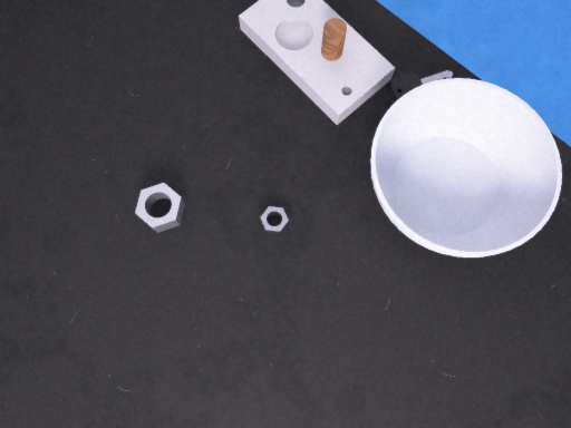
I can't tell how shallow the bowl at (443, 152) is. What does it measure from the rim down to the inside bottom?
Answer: About 0.048m.
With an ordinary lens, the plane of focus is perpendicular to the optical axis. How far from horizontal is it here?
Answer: About 15 deg.
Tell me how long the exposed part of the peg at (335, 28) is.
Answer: About 0.032m.
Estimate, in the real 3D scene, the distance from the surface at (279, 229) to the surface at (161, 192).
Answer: About 0.096m.
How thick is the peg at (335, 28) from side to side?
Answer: About 0.018m.
